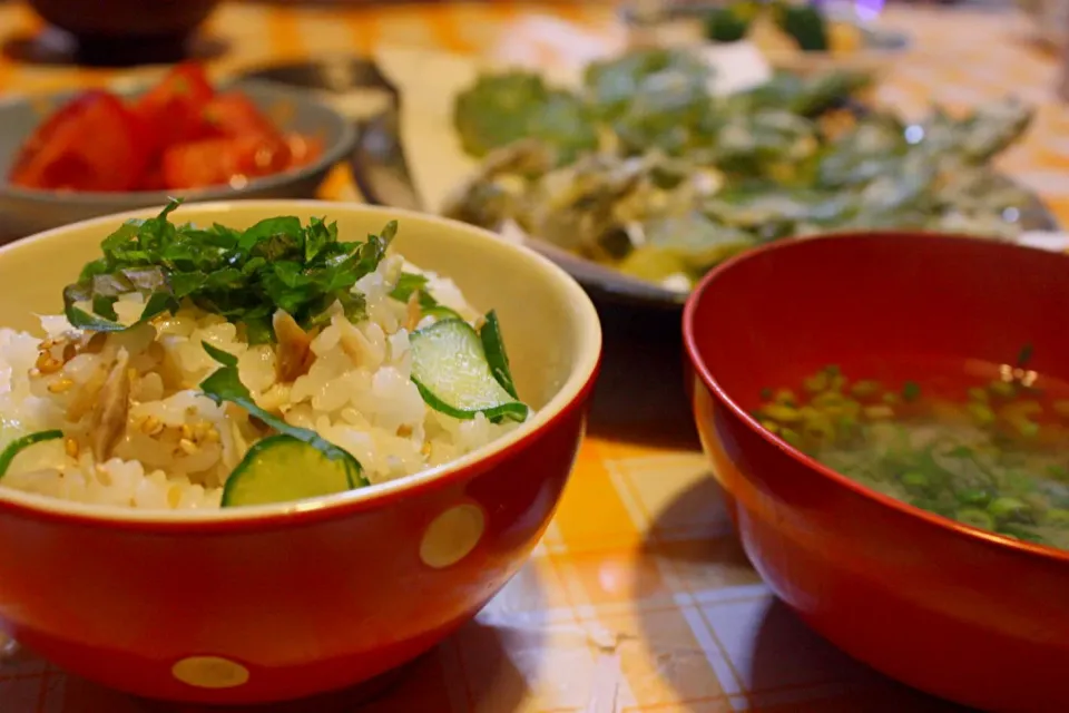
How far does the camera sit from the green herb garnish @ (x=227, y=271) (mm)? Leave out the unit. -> 293
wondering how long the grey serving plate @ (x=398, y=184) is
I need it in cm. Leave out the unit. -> 27.4
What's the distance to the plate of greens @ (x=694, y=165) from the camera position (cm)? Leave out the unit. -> 50.4
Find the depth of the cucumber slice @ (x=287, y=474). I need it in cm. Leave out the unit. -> 27.1
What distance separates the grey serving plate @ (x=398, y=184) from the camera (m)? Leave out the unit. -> 0.467
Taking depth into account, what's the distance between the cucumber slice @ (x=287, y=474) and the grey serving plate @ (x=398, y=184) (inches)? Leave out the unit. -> 8.3
